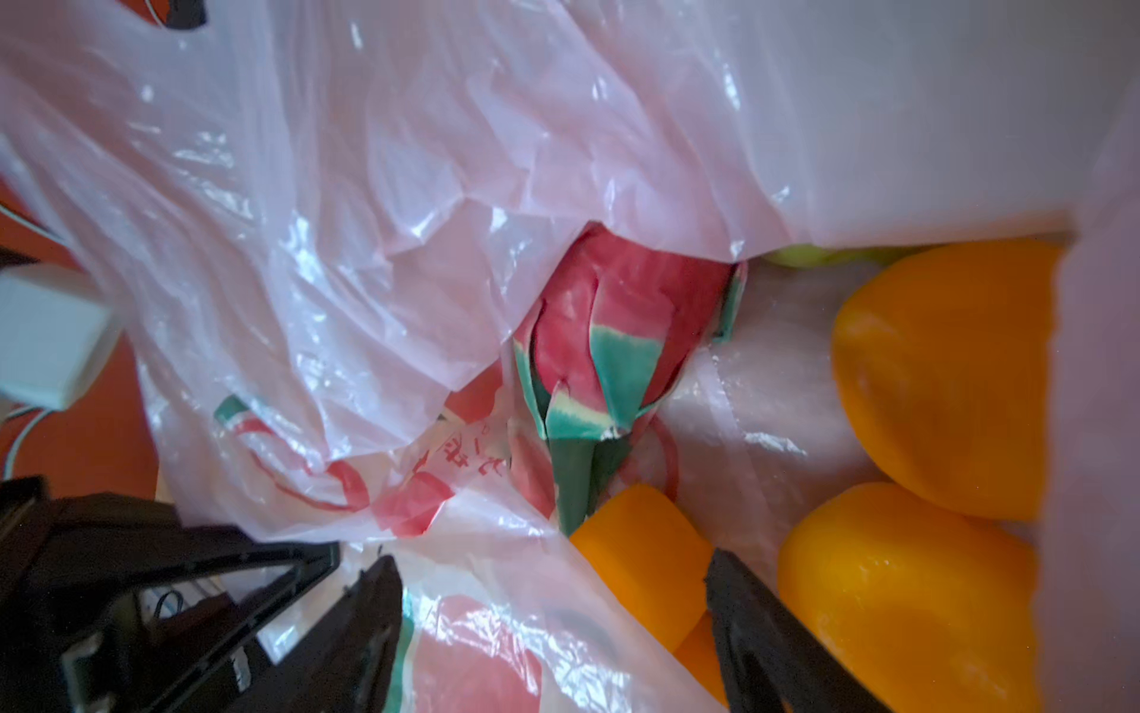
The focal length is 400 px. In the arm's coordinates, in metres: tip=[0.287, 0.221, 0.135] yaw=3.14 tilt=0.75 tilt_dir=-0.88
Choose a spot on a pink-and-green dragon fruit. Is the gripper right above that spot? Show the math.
Pink-and-green dragon fruit: at (615, 325)
Going straight down, the gripper lands at: (684, 480)
Offset right in the picture ≈ 0.004 m
Offset up in the picture ≈ 0.060 m
Picture right, in the arm's axes = (cos(yaw), sin(yaw)) = (cos(3.14), sin(3.14)) = (-1.000, 0.002)
Picture up, in the arm's axes = (-sin(yaw), cos(yaw)) = (-0.002, -1.000)
Move = offset right × picture right + offset up × picture up = 0.004 × (-1.000, 0.002) + 0.060 × (-0.002, -1.000) = (-0.004, -0.060) m
Goal = tip + move = (0.287, 0.221) + (-0.004, -0.060) = (0.283, 0.161) m
Length of the move = √((-0.004)² + (-0.060)²) = 0.060 m
Lined up (within 0.02 m)? 0.060 ≥ 0.02, so no
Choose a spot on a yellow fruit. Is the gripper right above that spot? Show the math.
Yellow fruit: at (904, 580)
Going straight down, the gripper lands at: (684, 480)
Offset right in the picture ≈ 0.075 m
Offset up in the picture ≈ -0.010 m
Picture right, in the arm's axes = (cos(yaw), sin(yaw)) = (cos(3.14), sin(3.14)) = (-1.000, 0.002)
Picture up, in the arm's axes = (-sin(yaw), cos(yaw)) = (-0.002, -1.000)
Move = offset right × picture right + offset up × picture up = 0.075 × (-1.000, 0.002) + (-0.010) × (-0.002, -1.000) = (-0.075, 0.010) m
Goal = tip + move = (0.287, 0.221) + (-0.075, 0.010) = (0.212, 0.231) m
Length of the move = √((-0.075)² + 0.010²) = 0.076 m
Lined up (within 0.02 m)? 0.076 ≥ 0.02, so no
